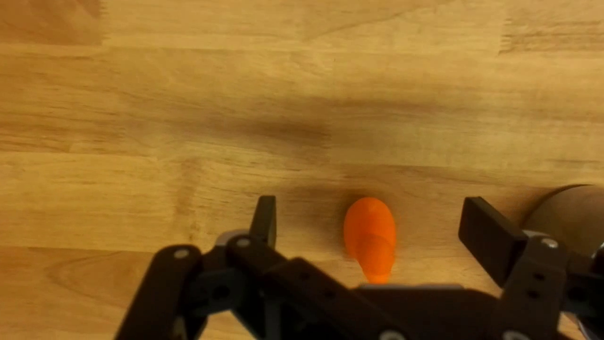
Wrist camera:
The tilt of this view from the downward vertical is 12°.
